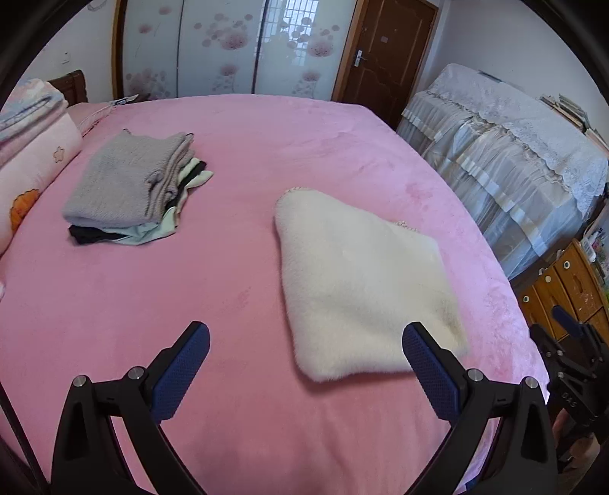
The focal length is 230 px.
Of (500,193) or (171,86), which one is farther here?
(171,86)

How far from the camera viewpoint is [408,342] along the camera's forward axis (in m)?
0.104

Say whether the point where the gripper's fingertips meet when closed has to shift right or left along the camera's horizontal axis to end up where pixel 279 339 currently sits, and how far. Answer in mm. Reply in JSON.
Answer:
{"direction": "left", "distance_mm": 32}

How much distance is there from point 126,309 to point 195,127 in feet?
2.467

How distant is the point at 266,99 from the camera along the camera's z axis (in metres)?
1.077

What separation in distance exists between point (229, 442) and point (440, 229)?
0.625m

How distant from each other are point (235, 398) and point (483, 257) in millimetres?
654

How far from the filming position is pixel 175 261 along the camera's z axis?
0.355m

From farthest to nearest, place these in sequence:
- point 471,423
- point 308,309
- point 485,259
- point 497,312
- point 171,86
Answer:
1. point 171,86
2. point 485,259
3. point 497,312
4. point 308,309
5. point 471,423

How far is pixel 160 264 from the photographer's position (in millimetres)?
346

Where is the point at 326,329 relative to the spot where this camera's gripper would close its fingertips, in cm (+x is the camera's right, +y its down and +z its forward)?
(2.7, 4.8, 13.4)

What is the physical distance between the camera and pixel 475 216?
1016 mm

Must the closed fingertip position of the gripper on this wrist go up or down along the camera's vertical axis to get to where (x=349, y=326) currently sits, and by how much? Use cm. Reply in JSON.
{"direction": "down", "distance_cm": 4.8}

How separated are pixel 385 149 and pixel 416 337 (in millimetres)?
895

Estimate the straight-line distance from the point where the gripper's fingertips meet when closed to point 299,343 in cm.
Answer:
15.3

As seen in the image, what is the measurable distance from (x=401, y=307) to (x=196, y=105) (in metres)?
1.266

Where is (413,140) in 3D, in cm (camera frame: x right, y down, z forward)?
(86.8, -93.1, 152.9)

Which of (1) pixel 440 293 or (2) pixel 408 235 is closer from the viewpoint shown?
(1) pixel 440 293

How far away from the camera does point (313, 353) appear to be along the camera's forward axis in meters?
0.250

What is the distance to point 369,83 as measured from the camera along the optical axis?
6.920 feet

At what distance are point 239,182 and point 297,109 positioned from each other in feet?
2.467

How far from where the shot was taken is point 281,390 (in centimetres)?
25.7

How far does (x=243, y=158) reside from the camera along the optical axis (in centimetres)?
60.4

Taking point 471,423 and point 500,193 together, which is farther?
point 500,193

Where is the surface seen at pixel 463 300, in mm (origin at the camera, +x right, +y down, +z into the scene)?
(331, 86, 397)

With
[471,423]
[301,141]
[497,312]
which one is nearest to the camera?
[471,423]

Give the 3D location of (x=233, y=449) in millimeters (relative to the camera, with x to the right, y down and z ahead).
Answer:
(-83, 224, 198)
